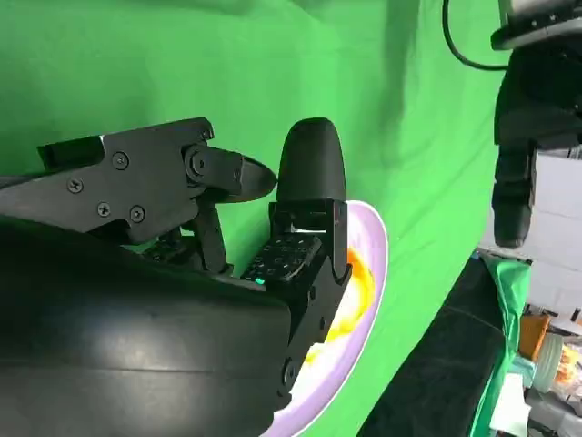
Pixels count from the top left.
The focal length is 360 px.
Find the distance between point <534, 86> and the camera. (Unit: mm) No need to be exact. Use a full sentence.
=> The camera sees point <534, 86> at a depth of 236 mm.
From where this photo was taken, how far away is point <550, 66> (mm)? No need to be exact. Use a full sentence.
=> Looking through the camera, point <550, 66> is about 229 mm away.
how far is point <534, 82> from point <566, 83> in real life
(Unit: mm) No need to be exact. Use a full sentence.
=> The actual distance between point <566, 83> and point <534, 82> is close to 18 mm.
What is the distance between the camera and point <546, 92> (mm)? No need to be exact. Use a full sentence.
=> The camera is separated from point <546, 92> by 231 mm.
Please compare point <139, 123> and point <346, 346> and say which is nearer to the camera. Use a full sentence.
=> The nearer to the camera, of point <139, 123> and point <346, 346>, is point <139, 123>.
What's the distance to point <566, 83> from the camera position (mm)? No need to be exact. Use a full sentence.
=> Relative to the camera, point <566, 83> sits at a depth of 222 mm.
